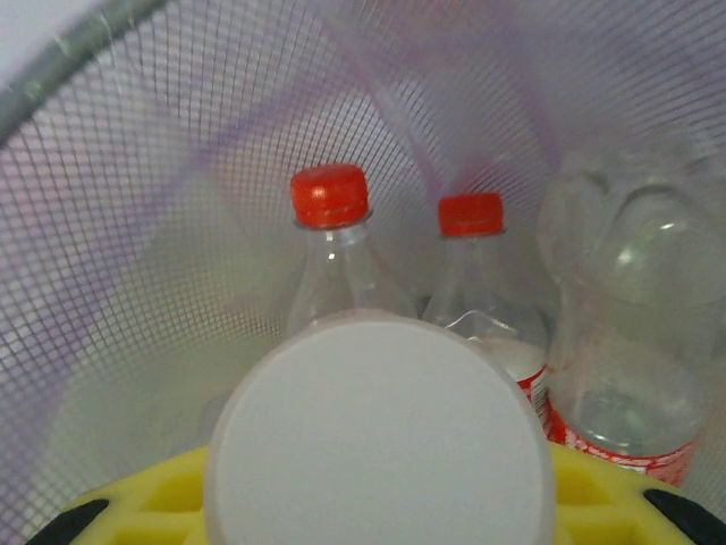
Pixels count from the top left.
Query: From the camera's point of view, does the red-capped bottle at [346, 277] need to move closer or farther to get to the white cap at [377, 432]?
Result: Closer.
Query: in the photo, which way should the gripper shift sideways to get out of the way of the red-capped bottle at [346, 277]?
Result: Right.
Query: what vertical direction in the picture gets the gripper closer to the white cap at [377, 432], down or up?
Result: Up.
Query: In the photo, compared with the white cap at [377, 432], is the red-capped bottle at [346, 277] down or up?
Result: Up.
